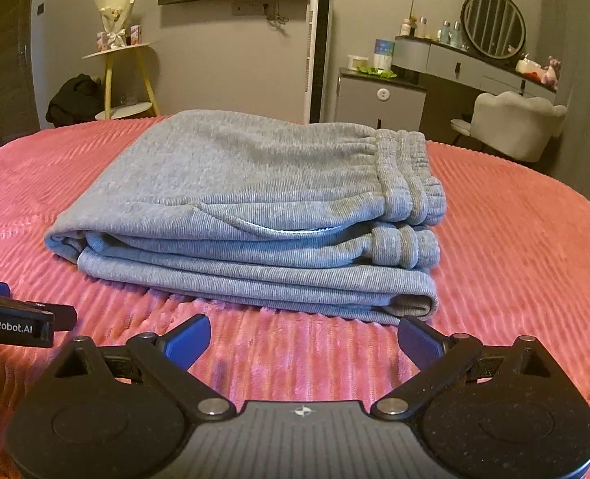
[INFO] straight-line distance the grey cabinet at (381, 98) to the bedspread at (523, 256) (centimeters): 114.8
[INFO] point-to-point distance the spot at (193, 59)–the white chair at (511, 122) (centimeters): 173.1
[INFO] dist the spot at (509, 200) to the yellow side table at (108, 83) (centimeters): 184.4
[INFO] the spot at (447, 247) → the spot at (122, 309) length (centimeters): 26.2
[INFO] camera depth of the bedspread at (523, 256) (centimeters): 24.6
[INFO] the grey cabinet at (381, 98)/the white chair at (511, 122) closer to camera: white chair
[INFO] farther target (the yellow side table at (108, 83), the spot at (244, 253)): yellow side table at (108, 83)
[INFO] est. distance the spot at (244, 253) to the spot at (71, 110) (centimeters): 200.6
